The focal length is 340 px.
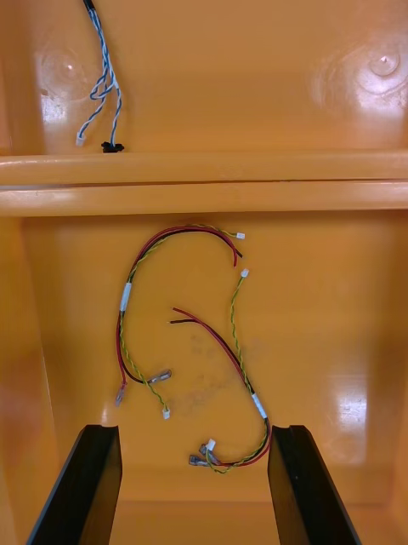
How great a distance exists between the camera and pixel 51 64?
0.221 m

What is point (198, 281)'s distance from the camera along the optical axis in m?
0.256

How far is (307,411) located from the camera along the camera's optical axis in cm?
28.2

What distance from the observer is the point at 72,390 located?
0.282 meters

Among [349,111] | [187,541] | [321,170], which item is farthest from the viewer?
[187,541]

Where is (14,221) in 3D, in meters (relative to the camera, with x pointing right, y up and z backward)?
(-0.133, 0.037, -0.243)

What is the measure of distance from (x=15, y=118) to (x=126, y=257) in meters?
0.121

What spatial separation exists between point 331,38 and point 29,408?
0.340 metres

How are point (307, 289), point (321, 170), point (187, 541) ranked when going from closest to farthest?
point (321, 170) < point (307, 289) < point (187, 541)

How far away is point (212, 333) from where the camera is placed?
0.266 metres

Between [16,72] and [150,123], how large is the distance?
0.095 meters

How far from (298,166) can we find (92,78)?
0.151m

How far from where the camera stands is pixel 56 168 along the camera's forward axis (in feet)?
0.580

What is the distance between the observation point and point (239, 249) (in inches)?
9.80

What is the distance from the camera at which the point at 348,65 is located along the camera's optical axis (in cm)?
21.7

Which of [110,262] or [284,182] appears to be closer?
[284,182]

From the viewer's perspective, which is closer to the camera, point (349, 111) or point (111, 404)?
point (349, 111)

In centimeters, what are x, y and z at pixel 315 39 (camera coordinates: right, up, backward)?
(7.7, 15.0, -21.3)

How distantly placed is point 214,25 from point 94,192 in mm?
137

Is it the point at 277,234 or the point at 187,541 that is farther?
the point at 187,541

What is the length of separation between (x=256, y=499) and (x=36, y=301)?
0.863ft

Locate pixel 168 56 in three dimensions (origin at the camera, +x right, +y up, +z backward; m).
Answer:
(-0.018, 0.141, -0.217)

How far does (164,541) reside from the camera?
28.1 cm
